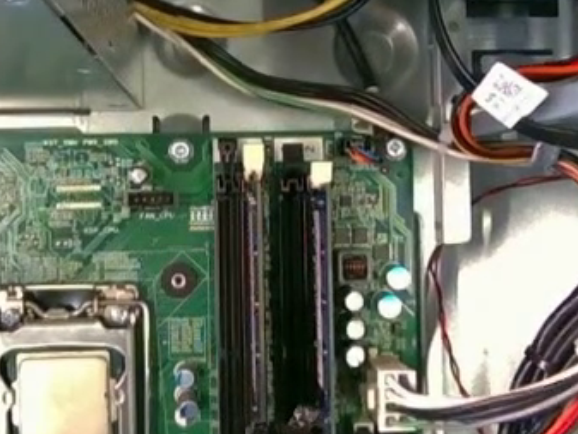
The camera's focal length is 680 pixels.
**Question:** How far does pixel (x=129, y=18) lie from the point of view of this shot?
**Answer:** 8.1 in.

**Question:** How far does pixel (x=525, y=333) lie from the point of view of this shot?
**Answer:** 10.2 in.

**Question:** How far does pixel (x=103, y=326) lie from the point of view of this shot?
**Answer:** 8.7 in.

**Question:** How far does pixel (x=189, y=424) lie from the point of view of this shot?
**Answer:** 9.0 in.

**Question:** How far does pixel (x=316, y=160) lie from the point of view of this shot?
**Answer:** 9.1 in.

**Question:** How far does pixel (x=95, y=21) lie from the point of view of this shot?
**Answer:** 5.6 in.

